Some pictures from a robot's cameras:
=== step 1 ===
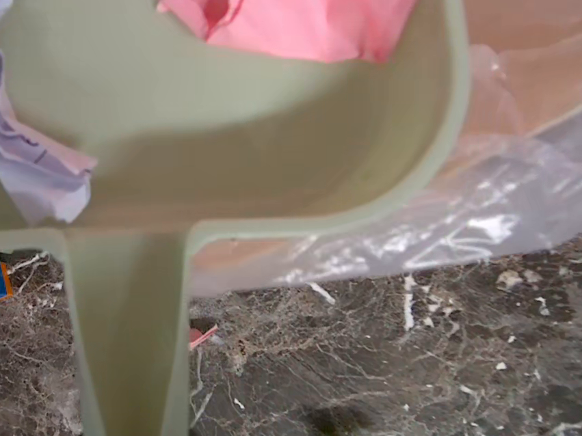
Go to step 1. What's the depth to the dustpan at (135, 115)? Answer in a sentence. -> The distance from the camera to the dustpan at (135, 115) is 9.9cm.
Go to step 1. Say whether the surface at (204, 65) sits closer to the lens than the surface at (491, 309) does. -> yes
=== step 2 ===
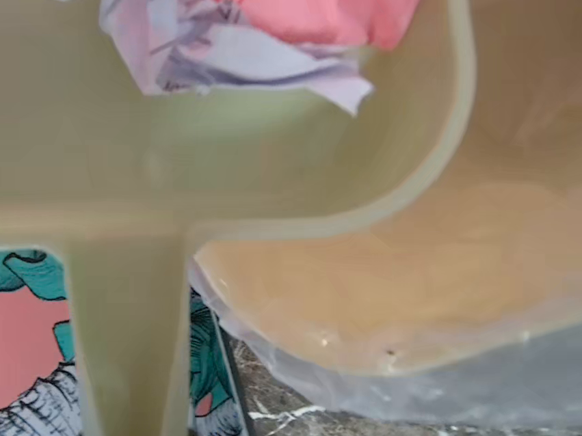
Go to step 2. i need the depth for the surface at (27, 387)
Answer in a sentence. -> The distance between the lens and the surface at (27, 387) is 36.8cm.
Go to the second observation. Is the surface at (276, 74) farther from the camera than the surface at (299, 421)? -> no
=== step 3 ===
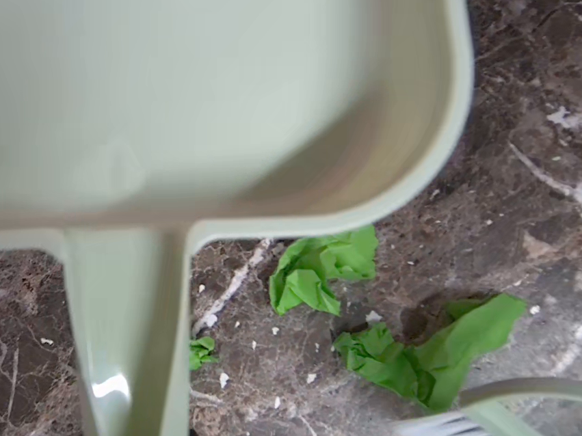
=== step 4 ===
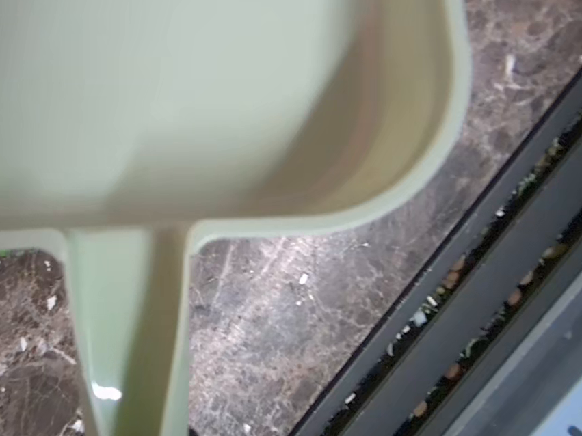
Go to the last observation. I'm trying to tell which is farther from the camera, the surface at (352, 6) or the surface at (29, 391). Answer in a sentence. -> Looking at the surface at (352, 6) and the surface at (29, 391), the one further back is the surface at (29, 391).
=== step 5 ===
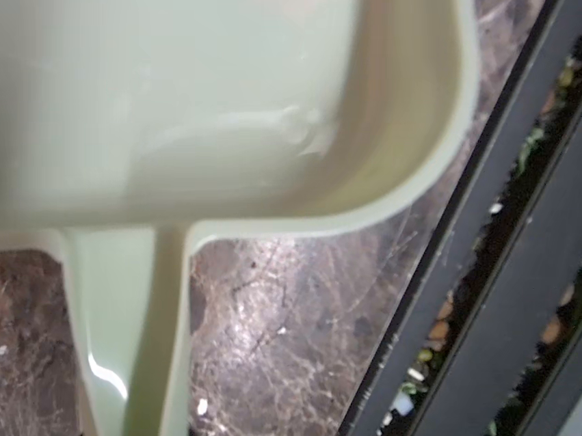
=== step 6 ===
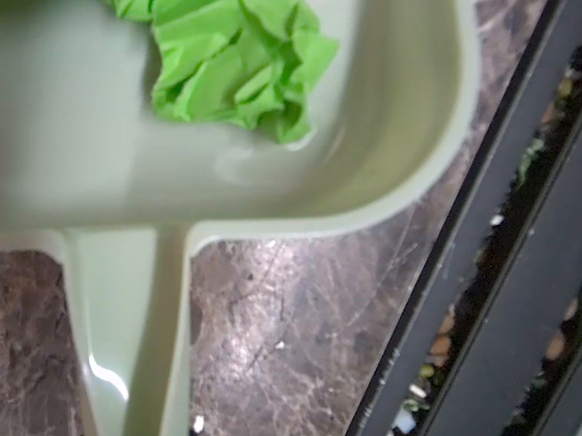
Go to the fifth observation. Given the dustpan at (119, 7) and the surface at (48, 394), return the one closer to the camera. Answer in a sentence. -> Between the surface at (48, 394) and the dustpan at (119, 7), the nearer to the camera turns out to be the dustpan at (119, 7).
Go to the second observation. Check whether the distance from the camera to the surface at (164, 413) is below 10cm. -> yes
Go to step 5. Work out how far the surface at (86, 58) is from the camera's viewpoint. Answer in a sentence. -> From where the picture was taken, the surface at (86, 58) is about 9.4cm away.
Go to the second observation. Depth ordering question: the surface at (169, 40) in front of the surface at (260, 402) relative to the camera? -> yes
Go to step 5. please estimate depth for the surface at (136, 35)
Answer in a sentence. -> The camera depth at the surface at (136, 35) is 9.7cm.
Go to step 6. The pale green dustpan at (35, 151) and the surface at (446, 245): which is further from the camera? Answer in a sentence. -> Between the pale green dustpan at (35, 151) and the surface at (446, 245), the greater distance from the camera belongs to the surface at (446, 245).
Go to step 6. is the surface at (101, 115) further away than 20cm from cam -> no
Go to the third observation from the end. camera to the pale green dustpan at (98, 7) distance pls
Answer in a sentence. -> The range from the camera to the pale green dustpan at (98, 7) is 9.5cm.
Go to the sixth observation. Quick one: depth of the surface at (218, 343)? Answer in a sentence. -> The depth of the surface at (218, 343) is 13.7cm.
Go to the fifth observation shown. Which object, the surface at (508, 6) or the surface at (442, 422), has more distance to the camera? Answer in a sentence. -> As for the surface at (508, 6) and the surface at (442, 422), the farther away is the surface at (442, 422).
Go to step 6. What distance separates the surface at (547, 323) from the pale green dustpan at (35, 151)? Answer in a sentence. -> distance from the surface at (547, 323) to the pale green dustpan at (35, 151) is roughly 14.6cm
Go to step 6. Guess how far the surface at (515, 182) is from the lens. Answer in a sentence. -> The depth of the surface at (515, 182) is 14.7cm.
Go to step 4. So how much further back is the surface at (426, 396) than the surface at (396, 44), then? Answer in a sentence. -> The camera's distance to the surface at (426, 396) is greater than its distance to the surface at (396, 44) by 16.8cm.
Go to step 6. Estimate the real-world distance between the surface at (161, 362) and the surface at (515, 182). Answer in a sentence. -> A string stretched from the surface at (161, 362) to the surface at (515, 182) would measure 11.1cm.
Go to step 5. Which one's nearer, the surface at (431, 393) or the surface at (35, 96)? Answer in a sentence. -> Comparing how far the surface at (431, 393) and the surface at (35, 96) are from the camera, the nearer is the surface at (35, 96).
